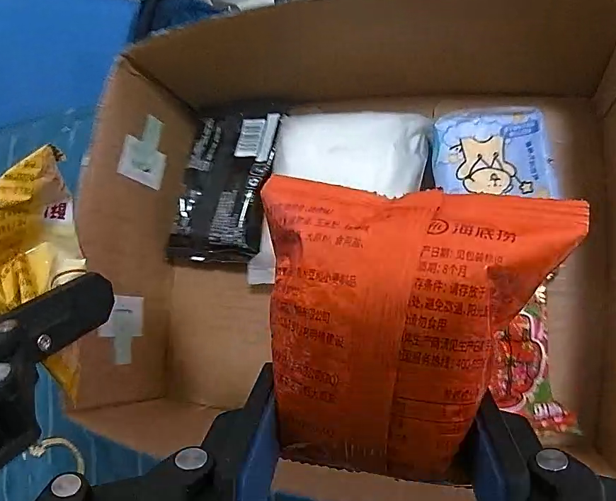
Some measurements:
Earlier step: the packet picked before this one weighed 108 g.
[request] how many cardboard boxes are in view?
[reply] just one
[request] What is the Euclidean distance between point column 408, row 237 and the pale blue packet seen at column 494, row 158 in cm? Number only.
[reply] 18.3
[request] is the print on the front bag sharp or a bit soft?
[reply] It's a bit soft, though some of the larger characters are readable.
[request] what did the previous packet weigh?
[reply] It weighed 108 g.
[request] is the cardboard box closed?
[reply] No, it's open at the top.
